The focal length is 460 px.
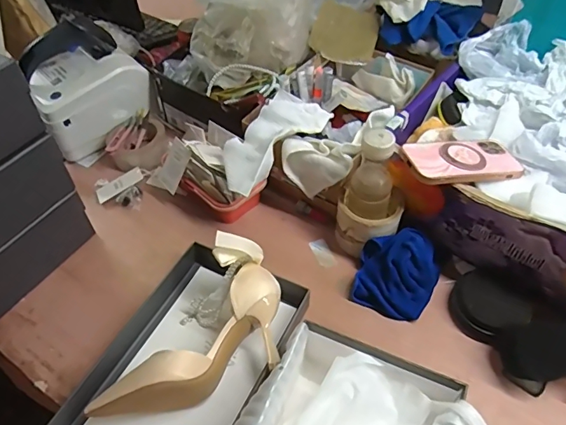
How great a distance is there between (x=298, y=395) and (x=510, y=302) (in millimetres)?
283

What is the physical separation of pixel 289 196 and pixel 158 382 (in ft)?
1.129

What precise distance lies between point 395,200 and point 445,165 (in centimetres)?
8.6

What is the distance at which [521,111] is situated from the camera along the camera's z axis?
0.629 m

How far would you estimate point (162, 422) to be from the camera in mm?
540

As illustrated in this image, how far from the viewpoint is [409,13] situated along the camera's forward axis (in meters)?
0.784

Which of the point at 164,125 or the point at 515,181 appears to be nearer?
the point at 515,181

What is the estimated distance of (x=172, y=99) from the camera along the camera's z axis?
84.2 cm

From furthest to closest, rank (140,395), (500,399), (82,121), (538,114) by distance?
(82,121), (538,114), (500,399), (140,395)

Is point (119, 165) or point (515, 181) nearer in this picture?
point (515, 181)

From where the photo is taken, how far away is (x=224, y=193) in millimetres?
658

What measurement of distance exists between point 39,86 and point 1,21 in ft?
0.559

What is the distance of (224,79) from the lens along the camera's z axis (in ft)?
2.527

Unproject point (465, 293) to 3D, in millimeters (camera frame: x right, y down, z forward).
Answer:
(235, 105, 593)

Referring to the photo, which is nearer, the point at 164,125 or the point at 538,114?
the point at 538,114

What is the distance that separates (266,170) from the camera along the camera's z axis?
616 millimetres

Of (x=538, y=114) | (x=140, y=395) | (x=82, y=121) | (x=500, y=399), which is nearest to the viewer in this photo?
(x=140, y=395)

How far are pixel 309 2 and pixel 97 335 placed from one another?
23.95 inches

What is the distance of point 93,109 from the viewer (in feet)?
2.531

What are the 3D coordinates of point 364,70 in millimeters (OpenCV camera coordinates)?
(146, -257, 830)

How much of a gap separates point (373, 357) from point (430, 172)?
228mm

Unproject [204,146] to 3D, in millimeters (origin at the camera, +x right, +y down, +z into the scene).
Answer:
(-123, -104, 718)

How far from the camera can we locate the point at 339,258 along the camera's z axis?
669 mm
